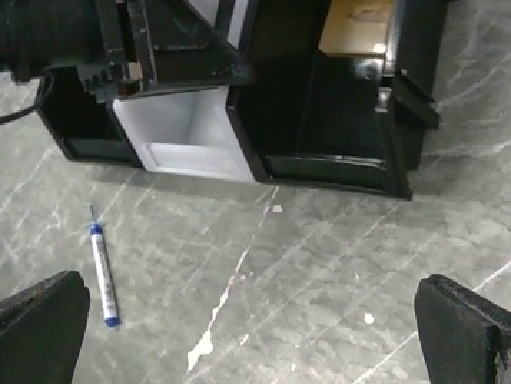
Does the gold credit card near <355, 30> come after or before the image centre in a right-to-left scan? Before.
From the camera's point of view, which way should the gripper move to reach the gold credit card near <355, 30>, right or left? Right.
